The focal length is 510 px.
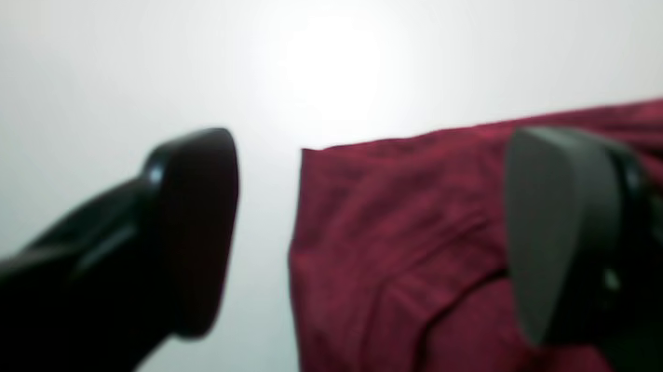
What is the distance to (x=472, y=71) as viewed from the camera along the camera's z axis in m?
0.22

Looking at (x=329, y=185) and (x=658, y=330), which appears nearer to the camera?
(x=658, y=330)

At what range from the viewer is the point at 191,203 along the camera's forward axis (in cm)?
8.7

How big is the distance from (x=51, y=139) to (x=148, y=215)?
19.7cm

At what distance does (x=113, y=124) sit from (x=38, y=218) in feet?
0.17

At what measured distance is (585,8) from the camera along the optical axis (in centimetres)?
22.6

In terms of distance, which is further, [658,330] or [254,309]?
[254,309]

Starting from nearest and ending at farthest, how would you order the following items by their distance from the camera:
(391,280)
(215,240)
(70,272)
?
(70,272) < (215,240) < (391,280)

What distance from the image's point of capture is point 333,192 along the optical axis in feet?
0.69

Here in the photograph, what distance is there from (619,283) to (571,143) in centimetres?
2.2

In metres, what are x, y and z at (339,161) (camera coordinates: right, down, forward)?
(0.004, -0.010, 0.215)

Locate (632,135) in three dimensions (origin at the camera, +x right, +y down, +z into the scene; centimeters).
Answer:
(12.4, -2.1, 19.8)

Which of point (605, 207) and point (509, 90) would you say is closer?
point (605, 207)

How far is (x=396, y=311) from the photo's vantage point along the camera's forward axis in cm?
18.6

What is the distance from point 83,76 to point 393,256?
0.17m

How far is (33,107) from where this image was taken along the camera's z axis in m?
0.25

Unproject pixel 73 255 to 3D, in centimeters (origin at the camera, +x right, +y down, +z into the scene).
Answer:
(-3.3, 0.9, 6.8)

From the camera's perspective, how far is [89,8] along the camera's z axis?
10.40 inches

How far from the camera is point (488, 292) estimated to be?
183 mm

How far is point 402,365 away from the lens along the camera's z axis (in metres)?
0.18

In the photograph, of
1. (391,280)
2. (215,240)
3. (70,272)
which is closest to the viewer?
(70,272)

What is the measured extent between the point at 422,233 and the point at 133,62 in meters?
0.16

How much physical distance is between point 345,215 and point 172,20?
0.13 metres
